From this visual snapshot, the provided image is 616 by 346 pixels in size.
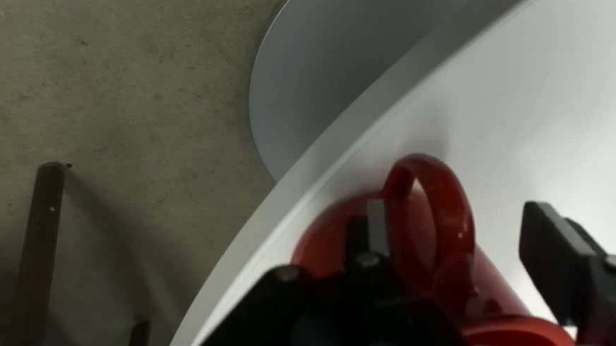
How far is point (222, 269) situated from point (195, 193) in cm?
86.2

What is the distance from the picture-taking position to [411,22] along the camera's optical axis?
2.979 ft

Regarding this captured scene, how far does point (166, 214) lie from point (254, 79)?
1.123ft

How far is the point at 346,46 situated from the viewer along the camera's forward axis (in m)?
0.919

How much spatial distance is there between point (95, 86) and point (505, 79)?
854 millimetres

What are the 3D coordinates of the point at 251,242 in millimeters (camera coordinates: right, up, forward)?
(-22, -28, 211)

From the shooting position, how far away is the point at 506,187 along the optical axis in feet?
0.725

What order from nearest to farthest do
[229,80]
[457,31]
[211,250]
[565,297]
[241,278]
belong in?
[565,297] → [457,31] → [241,278] → [229,80] → [211,250]

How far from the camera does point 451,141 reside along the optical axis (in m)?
0.202

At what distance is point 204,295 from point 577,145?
17.6 cm

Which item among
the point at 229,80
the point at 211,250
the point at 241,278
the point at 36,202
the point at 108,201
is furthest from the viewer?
the point at 211,250

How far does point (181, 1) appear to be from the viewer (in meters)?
0.873

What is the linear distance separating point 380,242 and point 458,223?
34 mm

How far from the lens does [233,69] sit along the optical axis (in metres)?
0.946

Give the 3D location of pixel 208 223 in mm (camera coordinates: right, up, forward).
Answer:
(-205, -107, 1109)

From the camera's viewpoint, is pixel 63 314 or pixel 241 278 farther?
pixel 63 314

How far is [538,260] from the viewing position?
15.6cm

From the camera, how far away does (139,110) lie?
3.134 feet

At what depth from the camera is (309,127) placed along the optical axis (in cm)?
98.7

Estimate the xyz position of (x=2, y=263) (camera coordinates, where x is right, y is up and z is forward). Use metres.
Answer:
(-0.589, -0.176, 1.070)

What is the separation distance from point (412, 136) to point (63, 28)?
820 mm

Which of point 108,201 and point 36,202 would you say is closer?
point 36,202

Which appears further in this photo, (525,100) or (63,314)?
(63,314)
